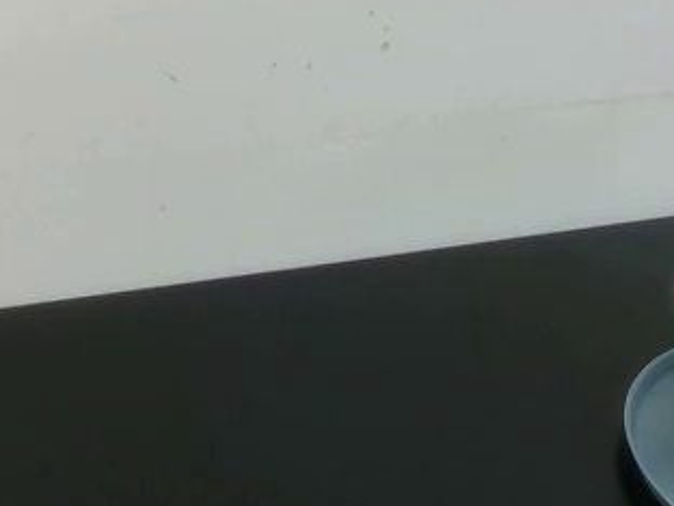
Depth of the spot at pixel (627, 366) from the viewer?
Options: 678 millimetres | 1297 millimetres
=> 678 millimetres
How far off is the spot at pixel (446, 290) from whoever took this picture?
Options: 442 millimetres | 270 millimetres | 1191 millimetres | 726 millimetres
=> 726 millimetres
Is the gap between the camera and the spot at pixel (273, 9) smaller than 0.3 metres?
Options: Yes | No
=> No
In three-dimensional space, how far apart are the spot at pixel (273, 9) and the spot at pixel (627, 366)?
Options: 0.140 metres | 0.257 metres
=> 0.257 metres
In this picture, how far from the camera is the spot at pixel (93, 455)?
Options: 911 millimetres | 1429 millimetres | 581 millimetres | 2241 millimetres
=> 581 millimetres
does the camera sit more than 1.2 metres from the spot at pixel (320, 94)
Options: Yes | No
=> No
